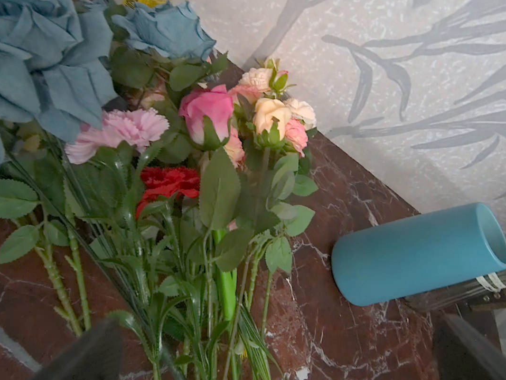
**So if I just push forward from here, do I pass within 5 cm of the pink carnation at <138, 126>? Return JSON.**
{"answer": false}

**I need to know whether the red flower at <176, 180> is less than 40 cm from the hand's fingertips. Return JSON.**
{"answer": true}

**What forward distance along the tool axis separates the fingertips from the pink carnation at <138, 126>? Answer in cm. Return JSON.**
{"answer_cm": 16.0}

